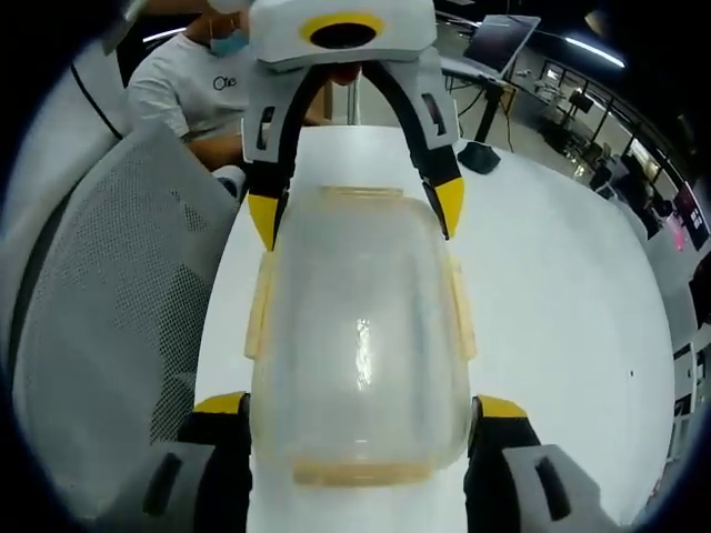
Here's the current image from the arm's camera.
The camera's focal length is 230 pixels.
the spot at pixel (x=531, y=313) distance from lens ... 0.20 metres
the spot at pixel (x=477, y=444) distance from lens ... 0.08 metres
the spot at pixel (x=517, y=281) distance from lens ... 0.22 metres
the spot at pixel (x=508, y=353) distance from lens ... 0.18 metres
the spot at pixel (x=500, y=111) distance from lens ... 2.75 metres
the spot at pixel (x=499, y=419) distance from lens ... 0.09 metres
